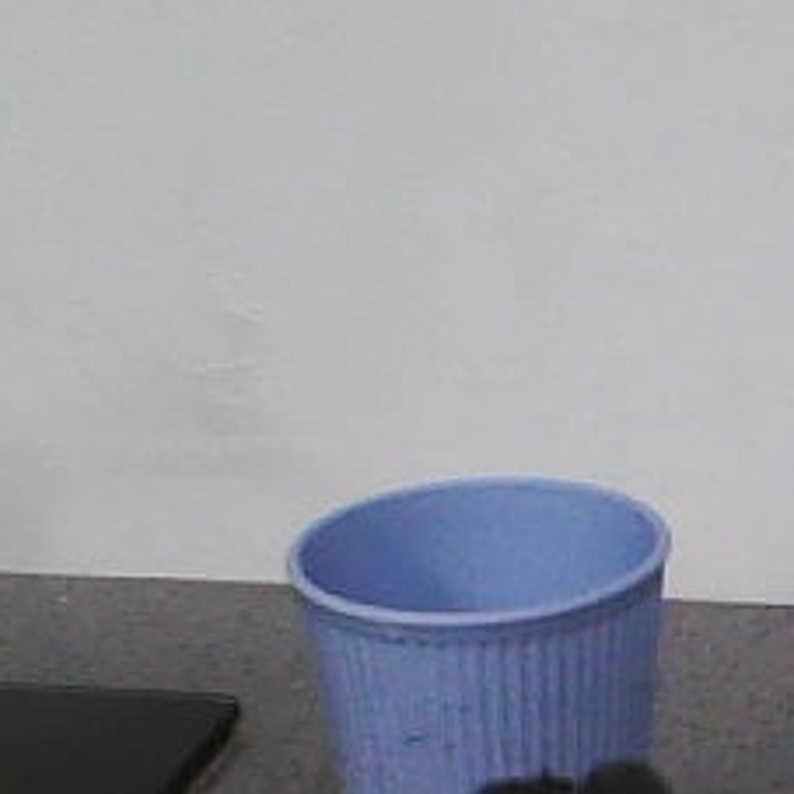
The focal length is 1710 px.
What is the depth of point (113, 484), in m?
0.63
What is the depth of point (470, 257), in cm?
57.3
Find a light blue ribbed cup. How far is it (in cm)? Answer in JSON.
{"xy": [466, 571], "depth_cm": 40.3}
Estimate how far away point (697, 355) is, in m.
0.57
